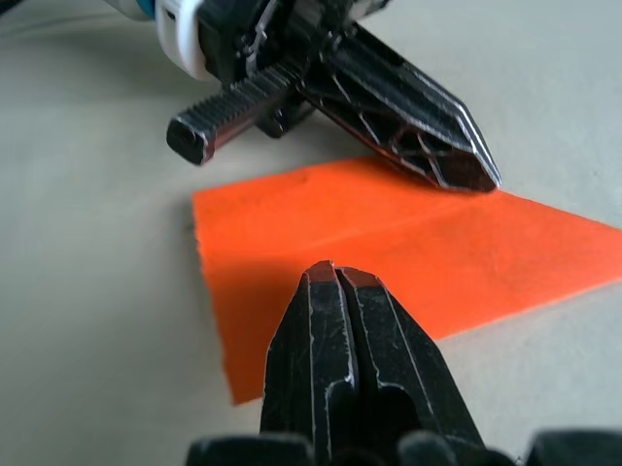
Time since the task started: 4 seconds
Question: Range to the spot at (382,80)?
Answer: 4.9 inches

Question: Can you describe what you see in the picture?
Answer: A flat orange piece of material lies on a pale grey surface, with a black gripper at the bottom and another black mechanical device resting partly on the material at the top.

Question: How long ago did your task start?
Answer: The task started 4 seconds ago.

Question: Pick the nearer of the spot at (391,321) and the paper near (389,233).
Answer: the spot at (391,321)

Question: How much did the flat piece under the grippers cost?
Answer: I can't tell its price from the photo.

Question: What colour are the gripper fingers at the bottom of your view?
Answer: Black, with worn edges

